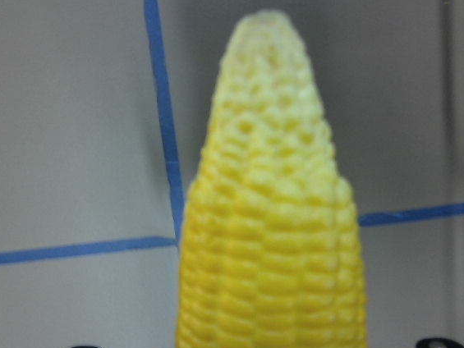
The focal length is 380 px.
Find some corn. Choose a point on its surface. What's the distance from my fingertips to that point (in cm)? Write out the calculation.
Where the fingertips would meet: at (249, 326), depth ≈ 16.0 cm
Corn: at (271, 315), depth ≈ 9.8 cm
Ahead = object depth − fingertip depth = 9.8 − 16.0 = -6.2 cm
Right of the fingertips ≈ 0.1 cm
Down from the fingertips ≈ -2.5 cm
Straight-line distance = √(ahead² + right² + down²) = √((-6.2)² + 0.1² + (-2.5)²) = 6.7 cm
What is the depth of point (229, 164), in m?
0.104
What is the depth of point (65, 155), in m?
0.275
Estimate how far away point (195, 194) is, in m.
0.109
